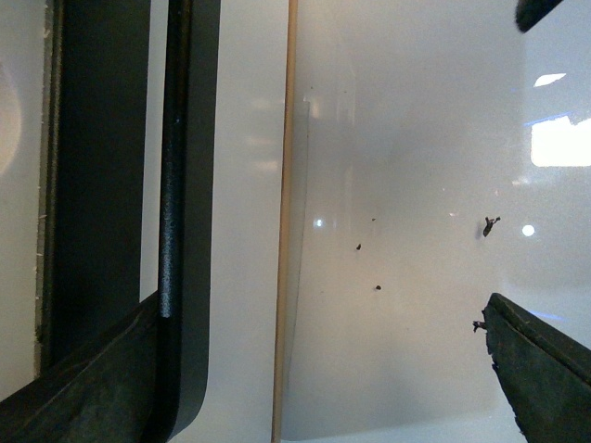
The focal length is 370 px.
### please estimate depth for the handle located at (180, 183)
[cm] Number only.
8.2

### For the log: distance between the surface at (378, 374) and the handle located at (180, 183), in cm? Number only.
20.2

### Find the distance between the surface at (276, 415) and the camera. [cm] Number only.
24.3

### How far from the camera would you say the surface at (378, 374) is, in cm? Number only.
23.4

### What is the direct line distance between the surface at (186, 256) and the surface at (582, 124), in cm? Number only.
22.4

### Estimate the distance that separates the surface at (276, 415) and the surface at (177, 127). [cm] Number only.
22.1

